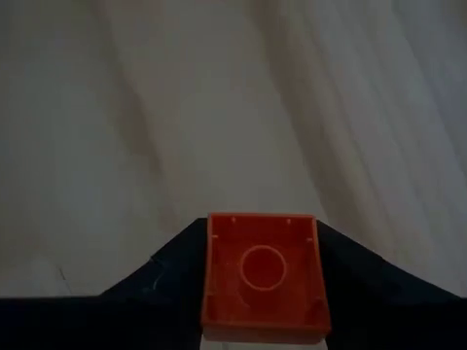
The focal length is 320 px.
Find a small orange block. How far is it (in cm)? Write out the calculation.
Position in the image: (264, 297)
Endpoints: (205, 276), (323, 280)
Size in the image = sqrt((323 - 205)^2 + (280 - 276)^2) = 118 px
Real size: about 2.9 cm
Depth = focal length * real size / size in the image = 320 * 2.9 / 118 = 7.9 cm
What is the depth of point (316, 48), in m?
0.274
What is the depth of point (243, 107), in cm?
25.4
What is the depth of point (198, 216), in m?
0.237
